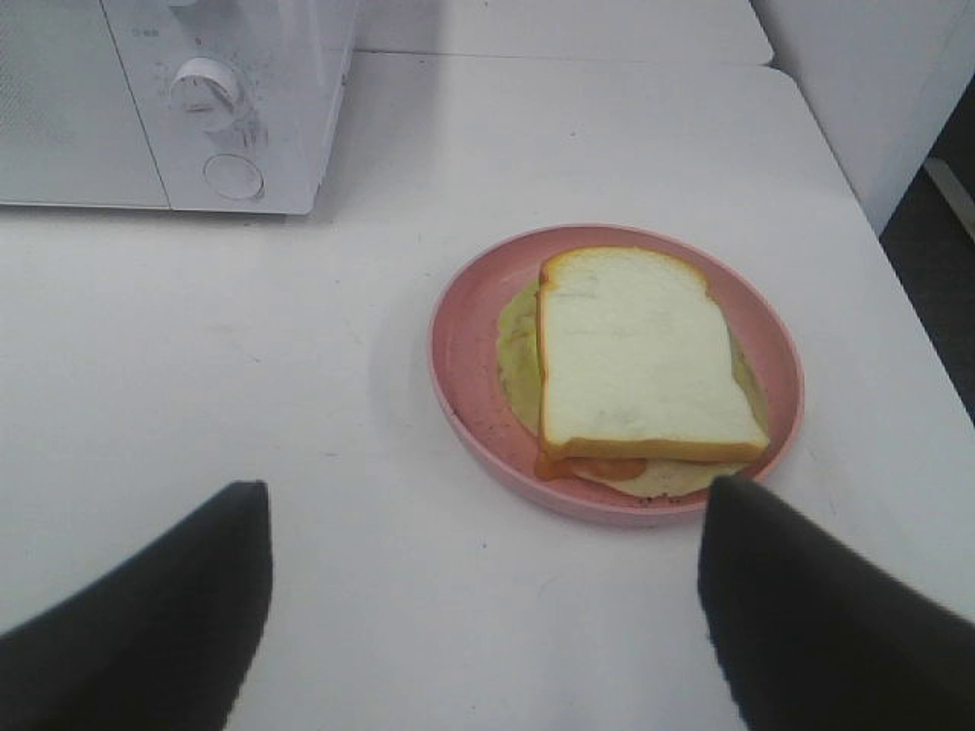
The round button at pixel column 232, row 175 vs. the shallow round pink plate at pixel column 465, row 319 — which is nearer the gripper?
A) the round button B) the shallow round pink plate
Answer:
B
